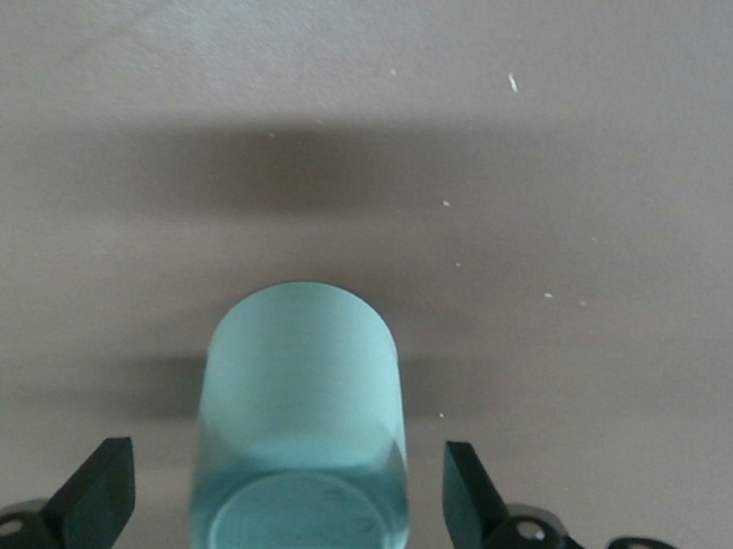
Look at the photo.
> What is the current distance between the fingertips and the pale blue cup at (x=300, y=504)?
1.7 inches
